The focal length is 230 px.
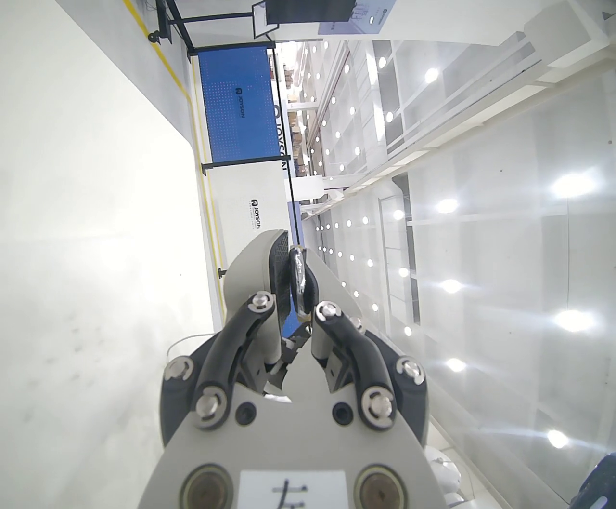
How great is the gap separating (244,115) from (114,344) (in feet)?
10.51

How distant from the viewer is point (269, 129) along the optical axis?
2.89 m

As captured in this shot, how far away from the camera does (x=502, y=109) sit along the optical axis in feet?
10.67

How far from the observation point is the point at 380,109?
19.405ft

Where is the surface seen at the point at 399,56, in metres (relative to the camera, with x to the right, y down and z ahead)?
(2.265, -4.462, 4.918)

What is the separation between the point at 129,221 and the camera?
0.30 meters

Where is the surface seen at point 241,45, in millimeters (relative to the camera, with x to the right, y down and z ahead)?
(-701, -2544, 2673)

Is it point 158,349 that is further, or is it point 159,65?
point 159,65

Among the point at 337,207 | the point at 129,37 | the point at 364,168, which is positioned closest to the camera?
the point at 129,37

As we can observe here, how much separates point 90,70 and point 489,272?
537.1 centimetres

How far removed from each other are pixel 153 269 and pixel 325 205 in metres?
8.43

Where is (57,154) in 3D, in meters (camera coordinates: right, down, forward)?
(-0.225, -0.093, 0.197)

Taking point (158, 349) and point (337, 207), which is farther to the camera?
point (337, 207)

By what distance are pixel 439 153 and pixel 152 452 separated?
229.85 inches

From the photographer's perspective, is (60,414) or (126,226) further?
(126,226)

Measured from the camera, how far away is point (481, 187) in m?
3.94

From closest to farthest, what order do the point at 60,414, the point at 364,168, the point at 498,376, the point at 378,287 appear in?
1. the point at 60,414
2. the point at 498,376
3. the point at 364,168
4. the point at 378,287

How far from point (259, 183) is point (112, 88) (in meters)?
2.83

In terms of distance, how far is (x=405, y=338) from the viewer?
22.337 feet

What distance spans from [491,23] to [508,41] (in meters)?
0.85

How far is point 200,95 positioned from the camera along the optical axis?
9.178 ft

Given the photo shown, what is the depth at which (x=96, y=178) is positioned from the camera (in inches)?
9.76

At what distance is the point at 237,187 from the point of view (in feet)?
9.87
